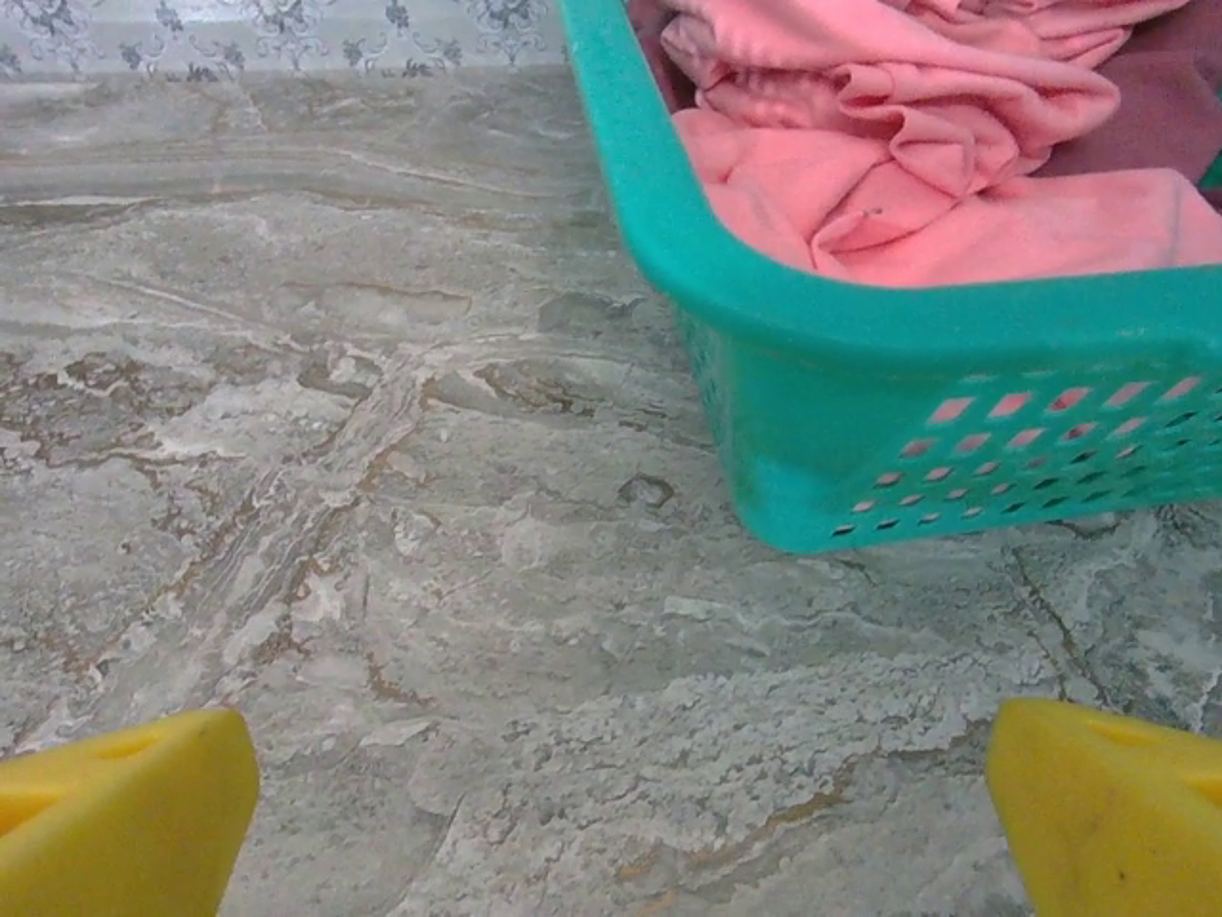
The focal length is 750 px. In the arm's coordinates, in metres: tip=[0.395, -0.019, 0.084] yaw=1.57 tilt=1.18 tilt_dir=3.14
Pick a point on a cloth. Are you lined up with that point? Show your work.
Cloth: pixel (867, 138)
Where the gripper would land, going straight down: (619, 878)
Offset right in the image ~ 0.076 m
Offset up in the image ~ 0.182 m
Image right, in the arm's axes = (cos(yaw), sin(yaw)) = (cos(1.57), sin(1.57)) = (0.001, 1.000)
Image up, in the arm's axes = (-sin(yaw), cos(yaw)) = (-1.000, 0.001)
Move = offset right * image right + offset up * image up = 0.076 * (0.001, 1.000) + 0.182 * (-1.000, 0.001) = (-0.182, 0.076) m
Goal = tip + move = (0.395, -0.019) + (-0.182, 0.076) = (0.213, 0.057) m
Length of the move = sqrt((-0.182)**2 + 0.076**2) = 0.197 m
Lined up (within 0.02 m)? 0.197 >= 0.02, so no
